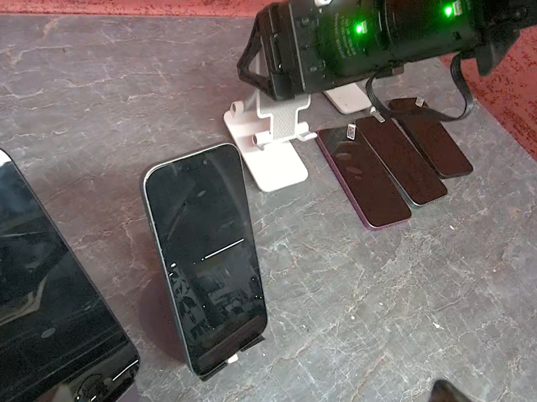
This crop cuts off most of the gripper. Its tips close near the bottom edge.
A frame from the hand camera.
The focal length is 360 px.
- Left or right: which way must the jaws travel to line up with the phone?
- left
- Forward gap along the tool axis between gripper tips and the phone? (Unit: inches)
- 5.3 in
